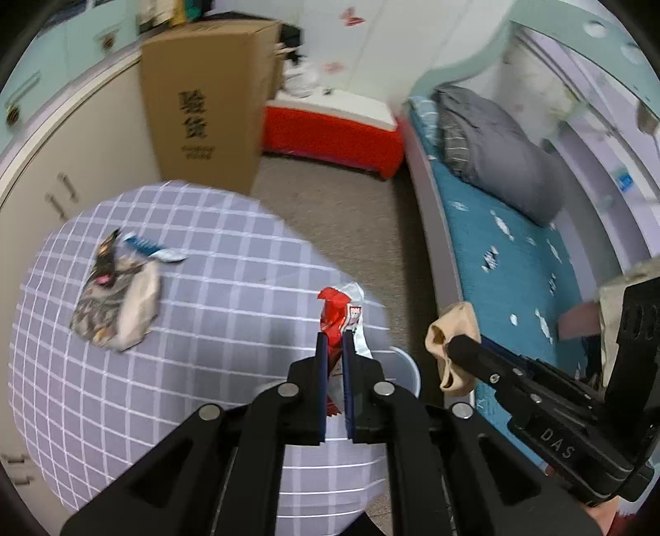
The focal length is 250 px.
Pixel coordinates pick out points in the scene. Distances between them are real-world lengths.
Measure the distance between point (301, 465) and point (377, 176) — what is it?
5.176 ft

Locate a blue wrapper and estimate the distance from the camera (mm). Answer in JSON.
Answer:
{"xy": [151, 250], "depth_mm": 253}

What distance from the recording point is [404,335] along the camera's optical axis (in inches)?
42.99

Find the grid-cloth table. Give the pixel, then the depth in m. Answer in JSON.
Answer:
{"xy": [198, 330], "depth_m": 0.246}

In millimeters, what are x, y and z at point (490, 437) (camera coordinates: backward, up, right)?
(-50, -45, 44)

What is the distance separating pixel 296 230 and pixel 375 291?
0.469m

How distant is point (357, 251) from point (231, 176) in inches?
27.15

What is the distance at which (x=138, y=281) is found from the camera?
210 mm

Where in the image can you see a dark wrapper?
(105,258)

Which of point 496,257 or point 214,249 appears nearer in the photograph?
point 214,249

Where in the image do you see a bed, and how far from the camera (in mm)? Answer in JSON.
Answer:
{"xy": [516, 231], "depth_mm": 1015}

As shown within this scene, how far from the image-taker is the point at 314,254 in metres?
0.323

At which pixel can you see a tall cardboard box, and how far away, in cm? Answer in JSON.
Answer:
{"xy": [202, 111], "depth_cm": 69.6}

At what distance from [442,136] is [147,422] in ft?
4.618

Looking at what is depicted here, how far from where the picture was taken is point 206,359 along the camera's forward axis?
0.770ft

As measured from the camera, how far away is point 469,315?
14.5cm

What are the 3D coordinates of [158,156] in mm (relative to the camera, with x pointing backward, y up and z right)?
(-847, 531, -777)

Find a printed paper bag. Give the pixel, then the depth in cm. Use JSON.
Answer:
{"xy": [118, 305], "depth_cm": 19.9}

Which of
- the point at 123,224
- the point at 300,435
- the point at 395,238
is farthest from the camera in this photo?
the point at 395,238

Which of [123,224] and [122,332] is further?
[123,224]

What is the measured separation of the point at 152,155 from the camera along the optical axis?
829mm

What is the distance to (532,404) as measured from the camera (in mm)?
73

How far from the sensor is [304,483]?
20.0cm
